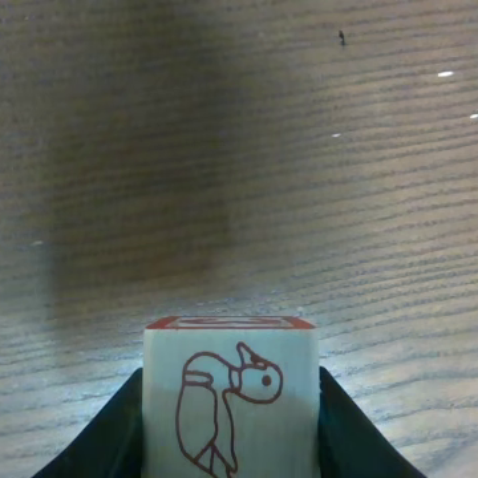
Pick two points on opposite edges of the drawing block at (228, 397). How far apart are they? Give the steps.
Actual span ≈ 3.1 cm
Endpoints: (142, 397), (319, 397)
Apparent span = 319 - 142 = 177 px
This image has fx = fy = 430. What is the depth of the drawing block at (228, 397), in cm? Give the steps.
Depth = focal length * actual span / apparent span = 430 * 3.1 / 177 = 7.5 cm
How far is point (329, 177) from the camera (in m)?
0.144
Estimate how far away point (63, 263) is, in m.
0.134
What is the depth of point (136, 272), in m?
0.137
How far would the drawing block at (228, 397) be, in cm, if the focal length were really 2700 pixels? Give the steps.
Depth = focal length * actual span / apparent span = 2700 * 3.1 / 177 = 47.3 cm
